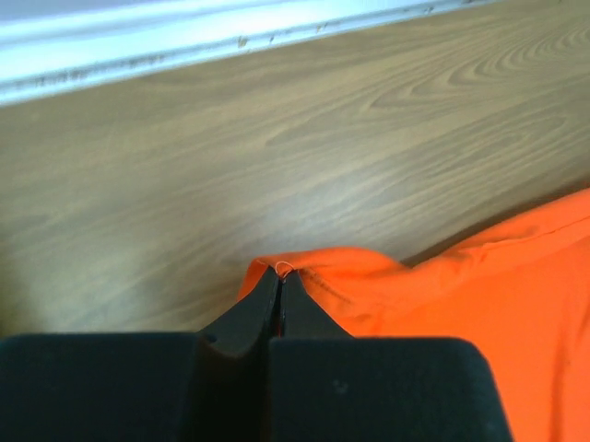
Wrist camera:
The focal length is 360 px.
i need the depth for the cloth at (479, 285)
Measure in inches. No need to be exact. 12 in
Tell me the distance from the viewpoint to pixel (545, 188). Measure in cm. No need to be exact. 37 cm
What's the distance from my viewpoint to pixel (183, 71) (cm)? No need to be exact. 25 cm
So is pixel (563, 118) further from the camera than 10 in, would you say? yes
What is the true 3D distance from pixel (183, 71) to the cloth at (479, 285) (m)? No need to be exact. 0.30 m
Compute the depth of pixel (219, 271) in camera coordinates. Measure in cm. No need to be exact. 25 cm
